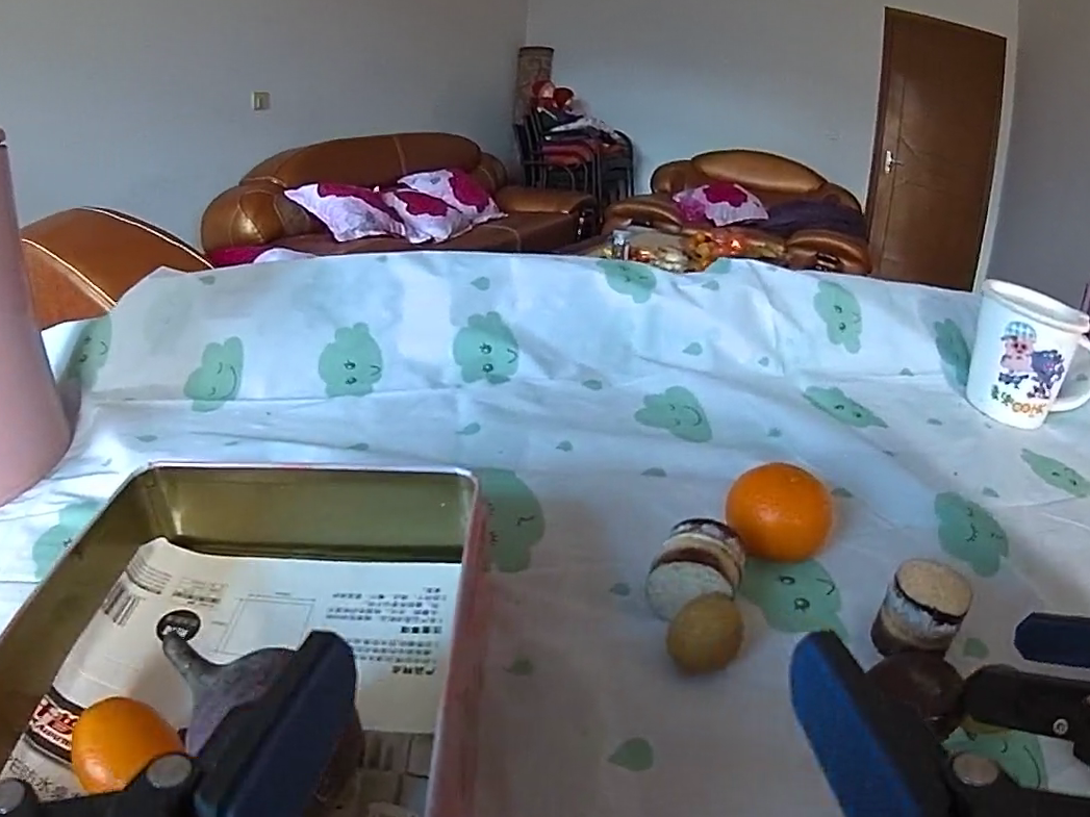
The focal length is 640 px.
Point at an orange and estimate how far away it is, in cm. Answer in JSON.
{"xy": [776, 506], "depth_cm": 25.3}
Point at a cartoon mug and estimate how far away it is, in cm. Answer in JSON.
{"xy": [1036, 365], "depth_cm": 37.7}
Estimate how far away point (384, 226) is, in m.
2.318
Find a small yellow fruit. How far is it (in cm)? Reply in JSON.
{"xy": [706, 633], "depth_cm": 20.2}
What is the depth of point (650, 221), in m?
3.404
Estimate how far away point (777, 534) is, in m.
0.252
